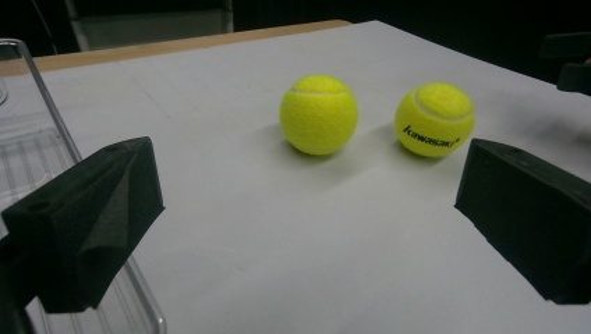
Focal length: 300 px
the tennis ball at (318, 105)_width (meters):
0.062
